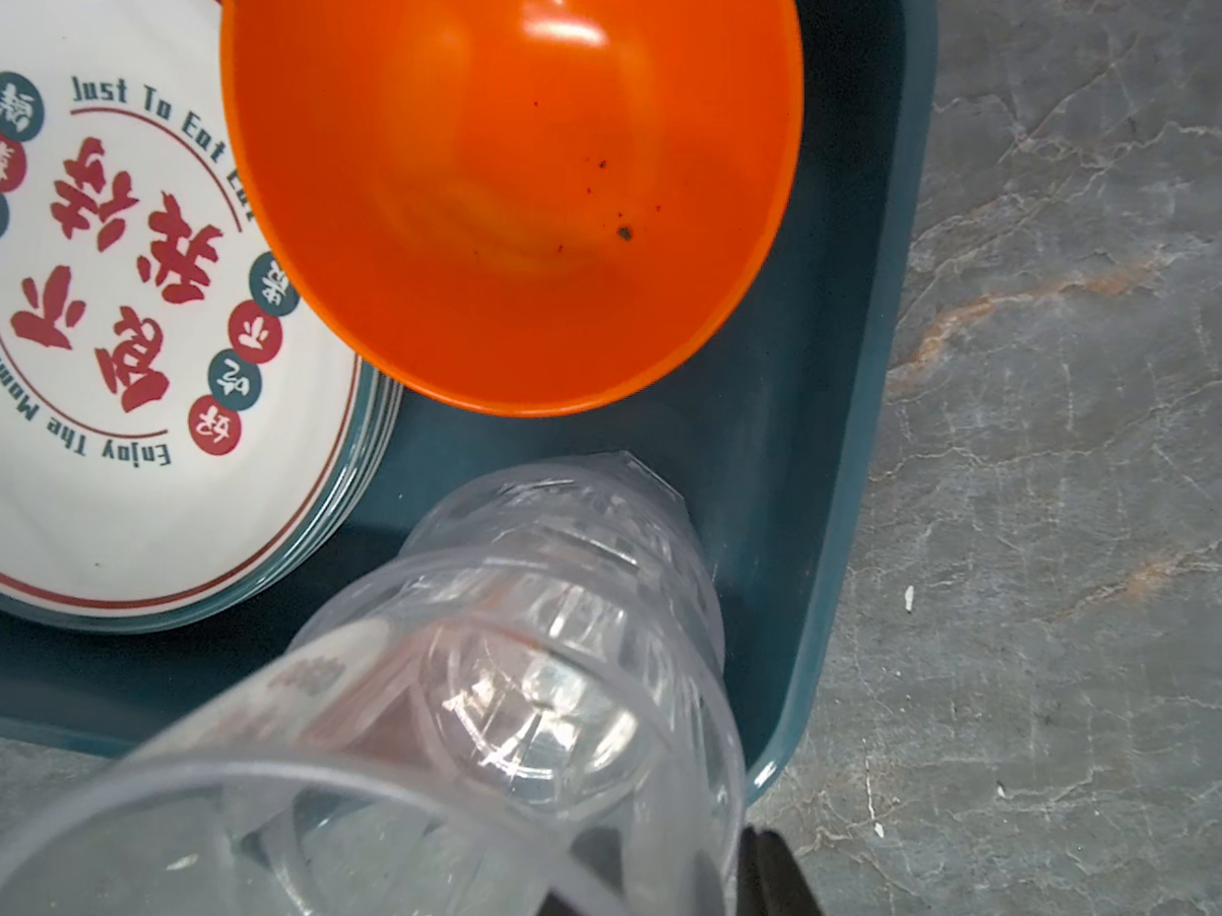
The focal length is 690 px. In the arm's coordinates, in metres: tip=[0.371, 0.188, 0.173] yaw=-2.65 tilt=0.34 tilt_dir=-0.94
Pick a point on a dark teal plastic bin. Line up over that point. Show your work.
Dark teal plastic bin: at (753, 428)
Where the gripper would land: (687, 559)
Offset right in the image ~ 0.024 m
Offset up in the image ~ 0.046 m
Image right, in the arm's axes = (cos(yaw), sin(yaw)) = (cos(-2.65), sin(-2.65)) = (-0.882, -0.472)
Image up, in the arm's axes = (-sin(yaw), cos(yaw)) = (0.472, -0.882)
Move = offset right * image right + offset up * image up = 0.024 * (-0.882, -0.472) + 0.046 * (0.472, -0.882) = (0.001, -0.052) m
Goal = tip + move = (0.371, 0.188) + (0.001, -0.052) = (0.372, 0.136) m
Distance to move = sqrt(0.001**2 + (-0.052)**2) = 0.052 m
Lined up already (within 0.02 m)? 0.052 >= 0.02, so no
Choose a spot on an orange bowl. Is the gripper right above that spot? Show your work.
Orange bowl: at (516, 56)
Where the gripper would land: (687, 559)
Offset right in the image ~ -0.036 m
Offset up in the image ~ 0.129 m
Image right, in the arm's axes = (cos(yaw), sin(yaw)) = (cos(-2.65), sin(-2.65)) = (-0.882, -0.472)
Image up, in the arm's axes = (-sin(yaw), cos(yaw)) = (0.472, -0.882)
Move = offset right * image right + offset up * image up = -0.036 * (-0.882, -0.472) + 0.129 * (0.472, -0.882) = (0.093, -0.097) m
Goal = tip + move = (0.371, 0.188) + (0.093, -0.097) = (0.464, 0.091) m
Distance to move = sqrt(0.093**2 + (-0.097)**2) = 0.134 m
Lined up (within 0.02 m)? 0.134 >= 0.02, so no
